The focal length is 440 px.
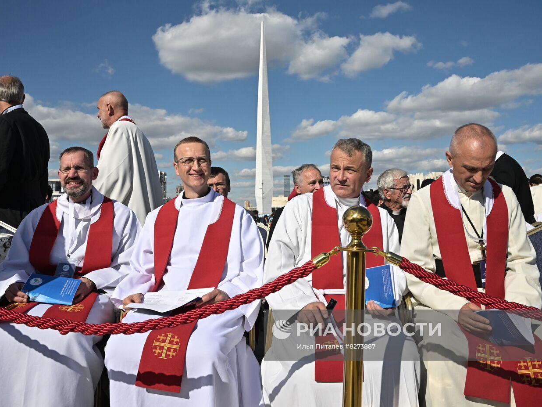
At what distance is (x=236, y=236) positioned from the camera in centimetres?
339

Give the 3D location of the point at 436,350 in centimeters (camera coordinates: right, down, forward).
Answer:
(101, 89, 269)

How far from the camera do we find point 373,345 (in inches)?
105

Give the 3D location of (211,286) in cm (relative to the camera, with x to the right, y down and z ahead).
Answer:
(-44, 61, 321)

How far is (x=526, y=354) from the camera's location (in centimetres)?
249

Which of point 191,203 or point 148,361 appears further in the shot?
point 191,203

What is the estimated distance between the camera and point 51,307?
9.71ft

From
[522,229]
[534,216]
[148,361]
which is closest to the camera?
[148,361]

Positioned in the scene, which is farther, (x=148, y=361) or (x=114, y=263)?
(x=114, y=263)

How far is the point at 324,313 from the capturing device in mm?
2758

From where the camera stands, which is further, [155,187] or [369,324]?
[155,187]

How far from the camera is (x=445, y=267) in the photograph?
9.89 ft

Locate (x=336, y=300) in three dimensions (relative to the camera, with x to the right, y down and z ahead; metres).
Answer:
(0.45, 0.65, 2.98)

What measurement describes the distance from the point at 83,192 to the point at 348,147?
7.08ft

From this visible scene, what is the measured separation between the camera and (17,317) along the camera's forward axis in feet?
8.75

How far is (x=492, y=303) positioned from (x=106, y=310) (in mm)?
2524

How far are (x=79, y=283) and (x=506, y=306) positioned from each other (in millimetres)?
2737

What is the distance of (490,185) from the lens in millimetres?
3162

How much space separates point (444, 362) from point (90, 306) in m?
2.34

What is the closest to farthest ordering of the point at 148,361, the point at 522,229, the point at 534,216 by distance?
1. the point at 148,361
2. the point at 522,229
3. the point at 534,216

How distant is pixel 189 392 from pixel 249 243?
3.88 ft

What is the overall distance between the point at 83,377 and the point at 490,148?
301 cm

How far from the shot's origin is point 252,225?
345 cm
